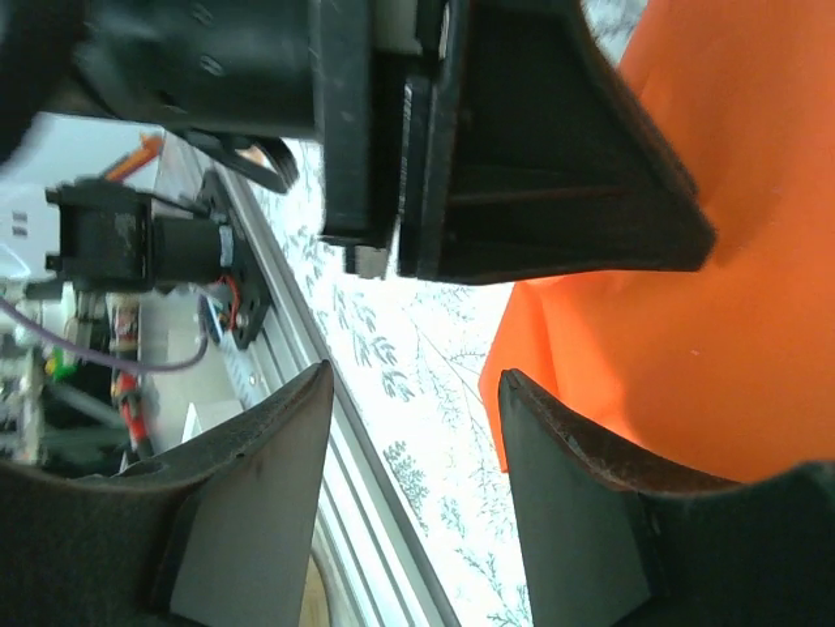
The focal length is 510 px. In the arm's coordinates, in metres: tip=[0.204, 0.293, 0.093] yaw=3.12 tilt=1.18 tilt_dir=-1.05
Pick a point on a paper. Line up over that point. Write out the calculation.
Paper: at (731, 325)
Spot straight below the gripper: (571, 367)
Gap right in the picture: about 0.057 m
Gap up in the picture: about 0.015 m
Picture right, in the arm's axes = (cos(yaw), sin(yaw)) = (cos(3.12), sin(3.12)) = (-1.000, 0.022)
Picture up, in the arm's axes = (-sin(yaw), cos(yaw)) = (-0.022, -1.000)
Move = gap right * picture right + gap up * picture up = 0.057 * (-1.000, 0.022) + 0.015 * (-0.022, -1.000) = (-0.057, -0.014) m
New position = tip + move = (0.204, 0.293) + (-0.057, -0.014) = (0.147, 0.279) m
Distance to move = sqrt((-0.057)^2 + (-0.014)^2) = 0.059 m
Lined up before moving (within 0.02 m)? 0.059 >= 0.02, so no
